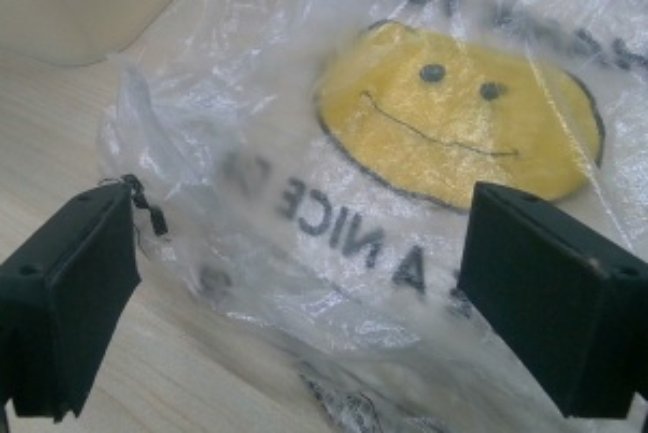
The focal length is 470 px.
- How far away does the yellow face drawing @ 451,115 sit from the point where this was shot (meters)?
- About 0.151 m.
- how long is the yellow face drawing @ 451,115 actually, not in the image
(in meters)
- Looks like 0.087 m.
